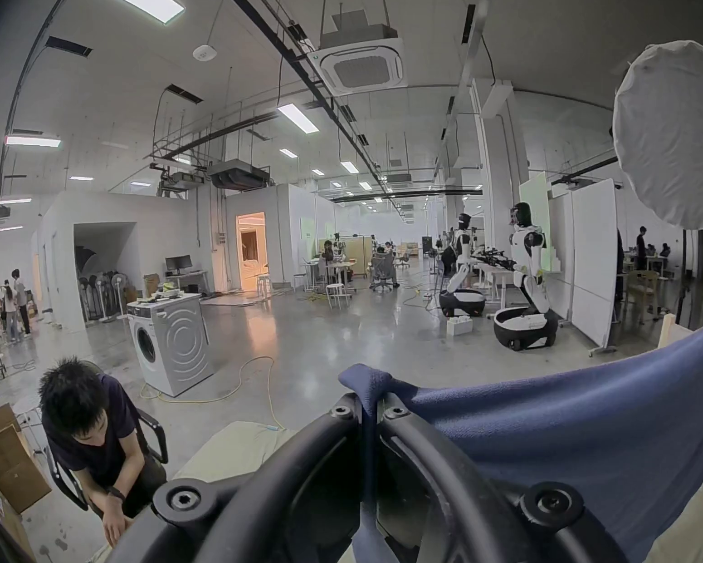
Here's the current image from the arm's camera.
Checking: how far is the spot at (530,183) from my camera right now?
Answer: Around 3.19 m.
If I'm looking through this camera, how far away is the spot at (168,408)?
Answer: Around 1.68 m.
Estimate how far from the lens the spot at (508,123) is.
Answer: Around 4.50 m.
Could you estimate how far the spot at (149,362) is from the camera?
Answer: Around 1.86 m.
